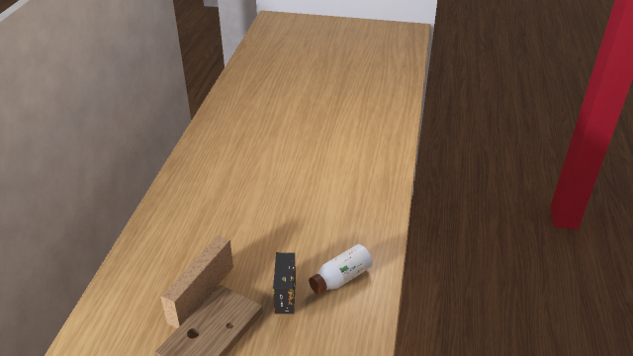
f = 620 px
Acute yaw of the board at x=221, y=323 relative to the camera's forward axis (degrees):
32
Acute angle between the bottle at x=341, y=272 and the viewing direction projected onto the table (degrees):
51
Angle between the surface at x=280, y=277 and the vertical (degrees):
90
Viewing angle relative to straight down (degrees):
51
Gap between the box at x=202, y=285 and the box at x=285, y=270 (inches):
3.1
